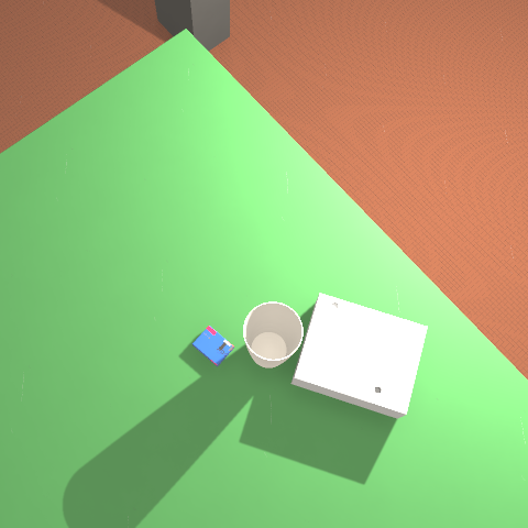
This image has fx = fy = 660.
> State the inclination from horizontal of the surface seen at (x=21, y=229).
0°
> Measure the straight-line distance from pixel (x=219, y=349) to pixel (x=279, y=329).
11 centimeters
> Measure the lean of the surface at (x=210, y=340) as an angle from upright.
90°
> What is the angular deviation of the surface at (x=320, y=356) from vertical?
90°
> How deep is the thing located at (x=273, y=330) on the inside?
14 centimeters
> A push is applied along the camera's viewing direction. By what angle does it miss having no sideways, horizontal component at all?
19°
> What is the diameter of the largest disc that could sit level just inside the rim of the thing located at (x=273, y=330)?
9 centimeters
